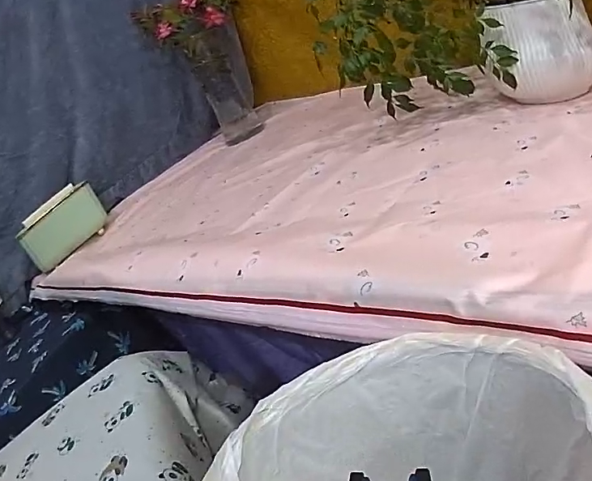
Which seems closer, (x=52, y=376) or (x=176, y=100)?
(x=52, y=376)

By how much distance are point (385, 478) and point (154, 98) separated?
3.704ft

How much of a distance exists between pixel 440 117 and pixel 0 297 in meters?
0.997

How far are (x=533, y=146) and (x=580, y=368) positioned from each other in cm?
29.3

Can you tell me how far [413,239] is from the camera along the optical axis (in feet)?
1.218

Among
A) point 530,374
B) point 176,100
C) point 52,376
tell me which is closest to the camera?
point 530,374

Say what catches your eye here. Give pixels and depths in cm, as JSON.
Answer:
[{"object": "vase", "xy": [232, 81], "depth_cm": 116.0}]

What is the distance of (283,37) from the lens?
1.129 metres

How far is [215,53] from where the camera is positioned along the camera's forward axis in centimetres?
111.6

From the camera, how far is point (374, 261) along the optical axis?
356mm

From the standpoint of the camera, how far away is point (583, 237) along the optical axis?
0.918ft

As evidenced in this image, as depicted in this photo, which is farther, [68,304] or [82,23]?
[82,23]

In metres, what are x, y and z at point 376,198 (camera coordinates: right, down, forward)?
(0.077, -0.042, 0.491)

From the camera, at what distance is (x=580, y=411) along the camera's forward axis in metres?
0.210

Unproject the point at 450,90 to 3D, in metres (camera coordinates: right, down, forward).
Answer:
(0.187, -0.201, 0.607)

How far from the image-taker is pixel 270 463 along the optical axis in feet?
0.982

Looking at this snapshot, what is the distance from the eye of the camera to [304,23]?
1071 mm

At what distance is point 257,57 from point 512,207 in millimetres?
980
